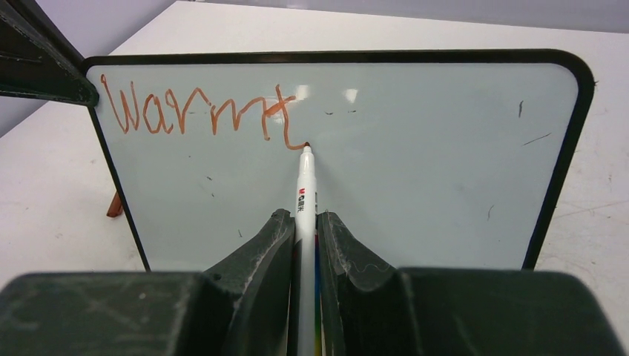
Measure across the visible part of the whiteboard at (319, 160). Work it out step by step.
Physical span ≈ 30.4 cm
Opposite edges: (108, 161), (569, 159)
Span in pixels = sqrt((569 - 108)^2 + (161 - 159)^2) = 461 px
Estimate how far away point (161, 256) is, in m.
0.287
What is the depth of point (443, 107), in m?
0.175
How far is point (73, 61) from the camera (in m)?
0.215
